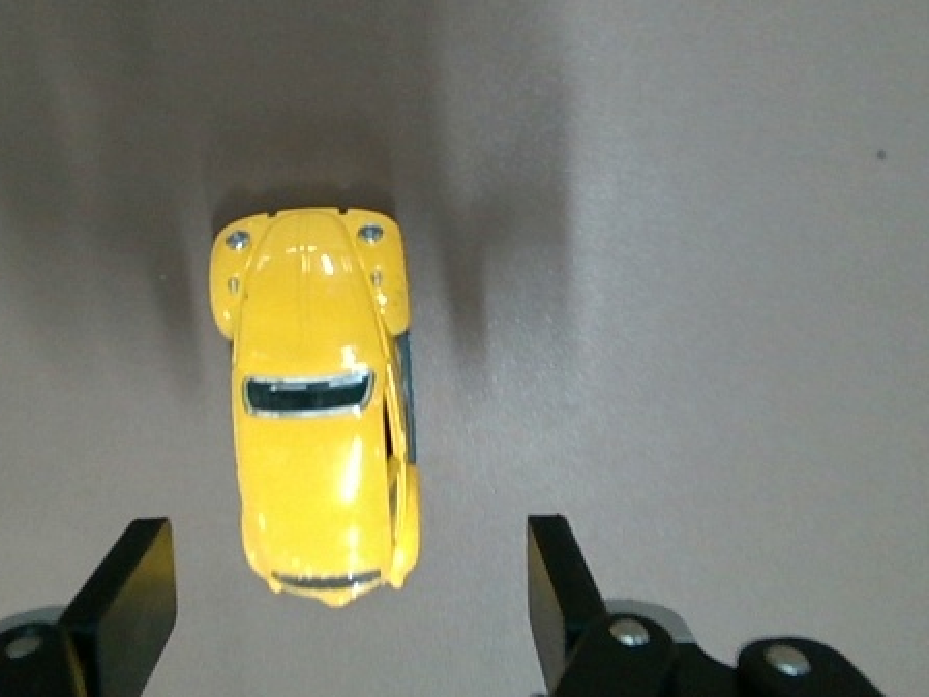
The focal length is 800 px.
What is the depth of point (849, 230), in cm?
19.4
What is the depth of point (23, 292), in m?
0.20
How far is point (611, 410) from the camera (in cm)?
20.5
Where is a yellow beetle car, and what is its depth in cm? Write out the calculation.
Position in the image: (309, 284)
Endpoints: (301, 210), (337, 604)
Size in the image = √((337 − 301)² + (604 − 210)²) = 396 px
Real size ≈ 8.6 cm
Depth = focal length × real size / size in the image = 800 × 8.6 / 396 = 17.4 cm
